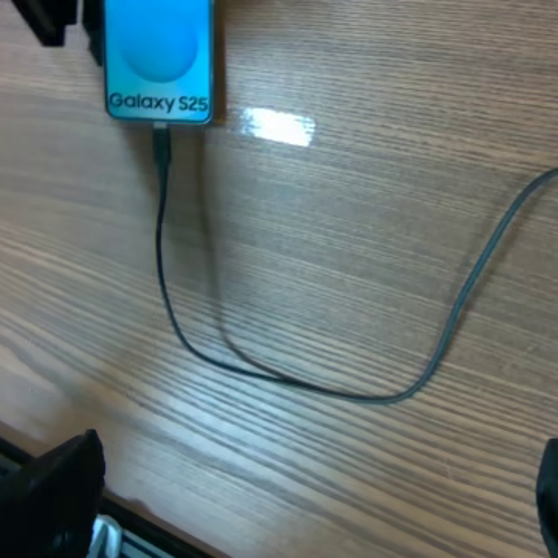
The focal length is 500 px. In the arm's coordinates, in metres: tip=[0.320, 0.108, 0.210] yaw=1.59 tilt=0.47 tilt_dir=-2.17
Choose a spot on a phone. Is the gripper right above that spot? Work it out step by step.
Phone: pixel (158, 30)
Going straight down, the gripper lands at: (467, 282)
Offset right in the image ≈ -0.207 m
Offset up in the image ≈ 0.160 m
Image right, in the arm's axes = (cos(yaw), sin(yaw)) = (cos(1.59), sin(1.59)) = (-0.019, 1.000)
Image up, in the arm's axes = (-sin(yaw), cos(yaw)) = (-1.000, -0.019)
Move = offset right × image right + offset up × image up = -0.207 × (-0.019, 1.000) + 0.160 × (-1.000, -0.019) = (-0.156, -0.210) m
Goal = tip + move = (0.320, 0.108) + (-0.156, -0.210) = (0.164, -0.102) m
Length of the move = √((-0.156)² + (-0.210)²) = 0.262 m
Lined up (within 0.02 m)? 0.262 ≥ 0.02, so no
